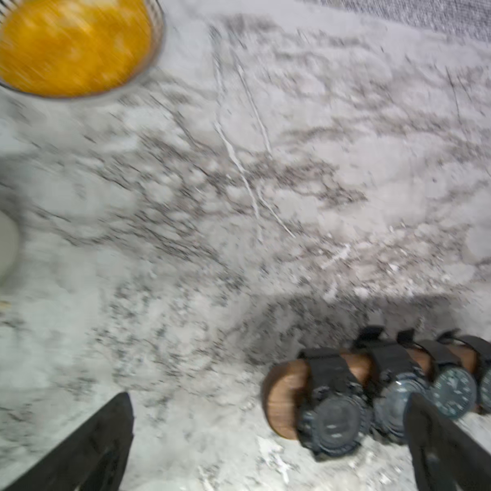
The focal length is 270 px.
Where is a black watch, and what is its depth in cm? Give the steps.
Location: (334, 413)
Endpoints: (300, 404), (366, 404)
Apparent size = 366 - 300 = 66 px
True size ~ 4.4 cm
Depth = focal length * true size / apparent size = 270 * 4.4 / 66 = 18.0 cm
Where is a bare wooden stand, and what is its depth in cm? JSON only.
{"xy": [285, 379], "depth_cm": 19.3}
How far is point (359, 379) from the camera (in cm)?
20.1
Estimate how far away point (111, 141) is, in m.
0.304
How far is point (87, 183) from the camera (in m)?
0.289
